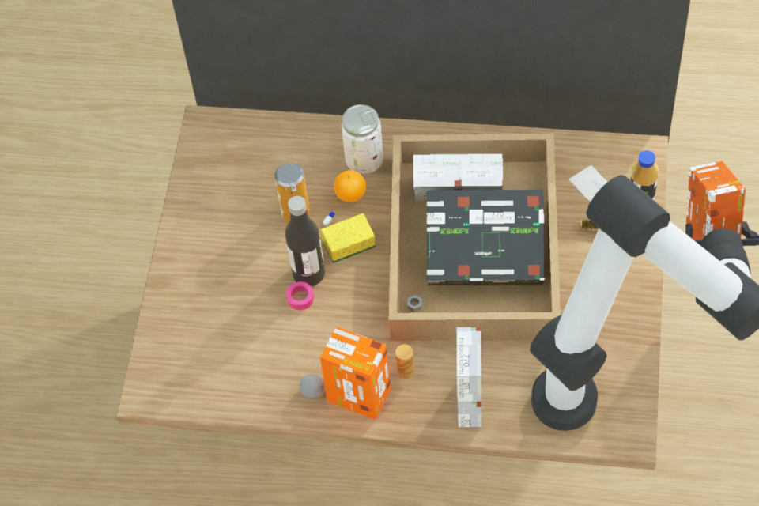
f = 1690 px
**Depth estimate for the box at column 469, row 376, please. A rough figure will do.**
278 cm or so.

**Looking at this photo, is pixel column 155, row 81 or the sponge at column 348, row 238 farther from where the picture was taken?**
I think pixel column 155, row 81.

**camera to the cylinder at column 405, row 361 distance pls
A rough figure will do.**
Around 294 cm.

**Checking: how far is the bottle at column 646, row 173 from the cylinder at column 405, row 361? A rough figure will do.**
Looks like 56 cm.

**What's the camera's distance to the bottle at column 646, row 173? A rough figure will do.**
It's about 306 cm away.

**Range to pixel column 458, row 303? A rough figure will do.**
I'd say 307 cm.

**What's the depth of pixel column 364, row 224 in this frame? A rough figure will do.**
Approximately 312 cm.

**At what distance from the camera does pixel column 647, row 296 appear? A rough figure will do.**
Roughly 306 cm from the viewpoint.

